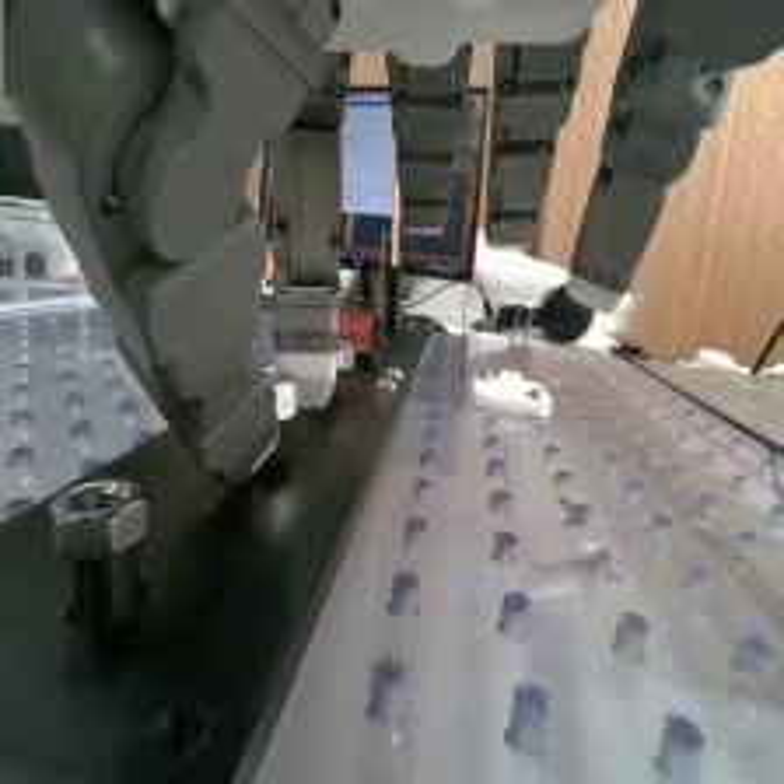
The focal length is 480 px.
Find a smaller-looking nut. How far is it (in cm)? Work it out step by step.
Position in the image: (103, 519)
Opposite edges: (98, 481), (98, 558)
Apparent size = 558 - 481 = 77 px
Real size: about 1.2 cm
Depth = focal length * real size / apparent size = 480 * 1.2 / 77 = 7.5 cm
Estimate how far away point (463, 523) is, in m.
0.131
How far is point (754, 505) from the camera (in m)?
0.159
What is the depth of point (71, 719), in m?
0.062
